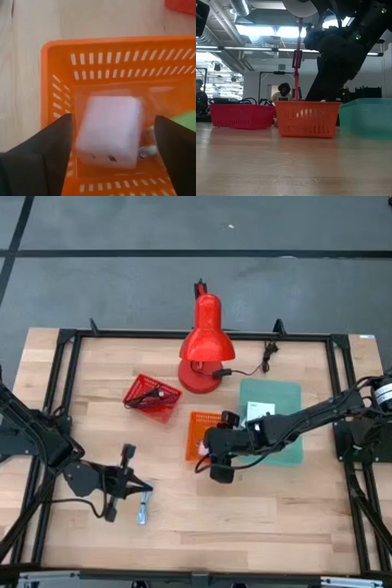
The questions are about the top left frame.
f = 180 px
Question: How do I reposition the tool tip sideways and up or down so it's aimed at the pinkish-white cube @ (x=108, y=130)? Measure in millimetres.
Answer: left: 4 mm, down: 8 mm

Question: From fingertips to the tiny green cube @ (x=189, y=122), what's the distance? Measure in millimetres.
Answer: approximately 64 mm

Question: How far should the hand move laterally to line up with the orange basket @ (x=145, y=44)? Measure in millimetres.
Answer: right: 22 mm

Question: Please estimate how far the orange basket @ (x=145, y=44) lies ahead of the gripper tips along its pointing axis. Measure in millimetres.
Answer: approximately 39 mm

Question: How far to go forward till I'm level with the pinkish-white cube @ (x=108, y=130)? Measure in millimetres.
Answer: approximately 10 mm

